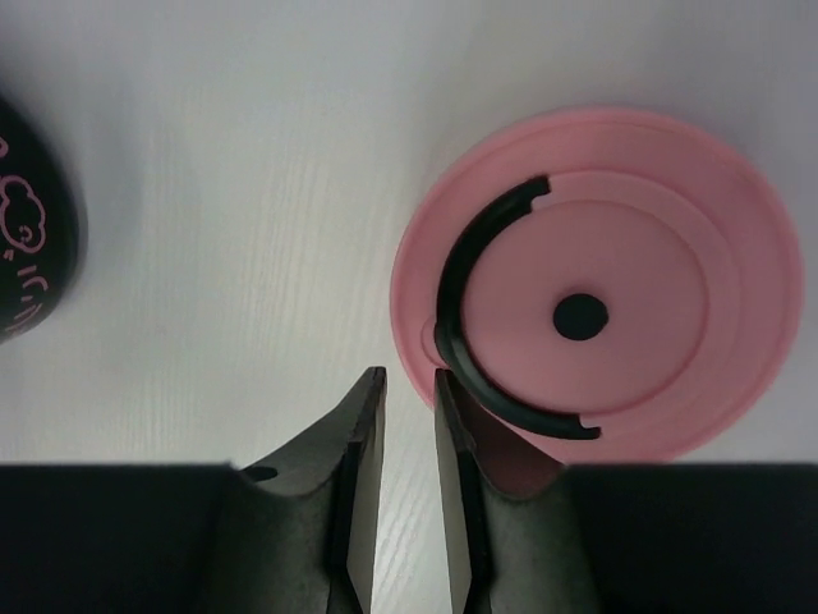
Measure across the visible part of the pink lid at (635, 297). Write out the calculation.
Actual size ~ 12.1 cm
Edges: (421, 205), (783, 361)
Size in pixels = sqrt((783 - 421)**2 + (361 - 205)**2) = 394 px
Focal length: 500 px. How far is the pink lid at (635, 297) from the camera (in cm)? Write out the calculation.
Depth = focal length * actual size / size in pixels = 500 * 12.1 / 394 = 15.4 cm
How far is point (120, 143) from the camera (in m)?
0.185
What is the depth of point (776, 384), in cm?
17.3
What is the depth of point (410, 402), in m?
0.204
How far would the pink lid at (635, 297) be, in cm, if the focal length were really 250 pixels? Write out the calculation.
Depth = focal length * actual size / size in pixels = 250 * 12.1 / 394 = 7.7 cm
